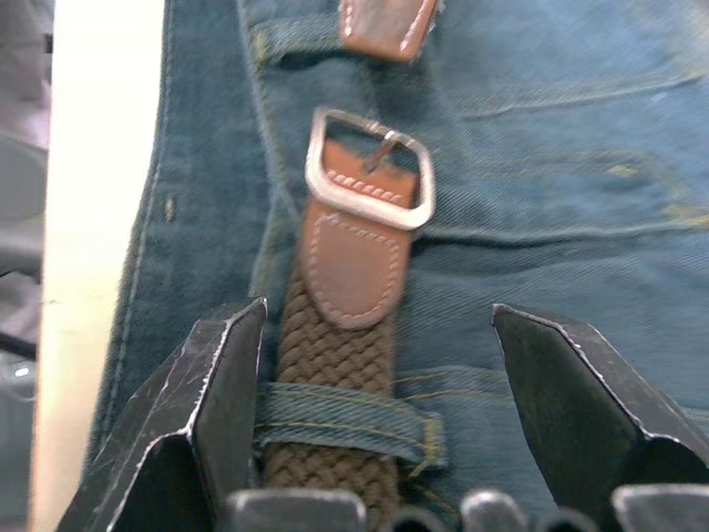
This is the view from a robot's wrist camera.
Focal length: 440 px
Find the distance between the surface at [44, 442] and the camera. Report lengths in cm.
Around 10.0 centimetres.
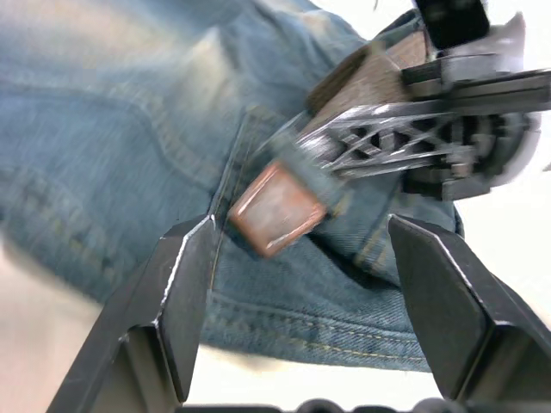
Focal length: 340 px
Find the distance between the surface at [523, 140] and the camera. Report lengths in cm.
Around 13.2 centimetres.
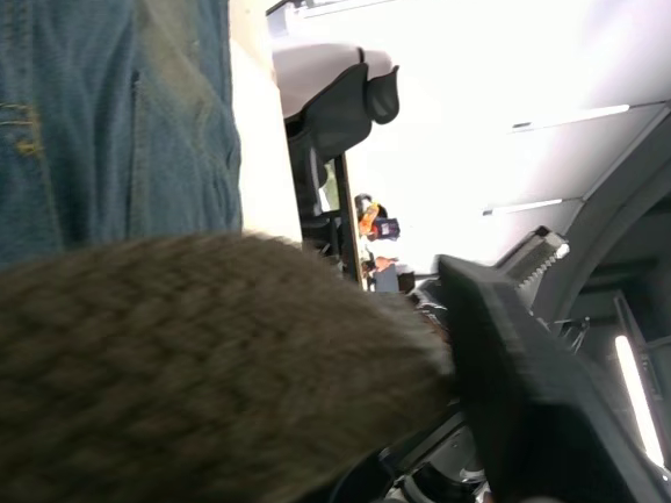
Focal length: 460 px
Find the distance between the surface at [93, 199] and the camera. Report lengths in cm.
Around 19.6 centimetres.
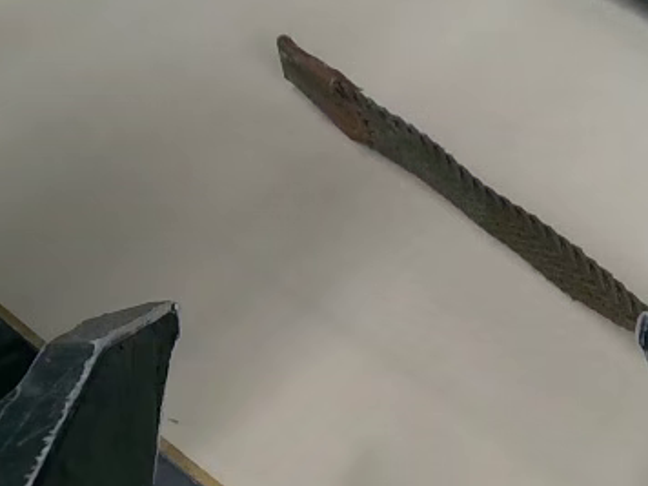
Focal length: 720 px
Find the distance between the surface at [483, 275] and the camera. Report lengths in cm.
Around 20.0 centimetres.
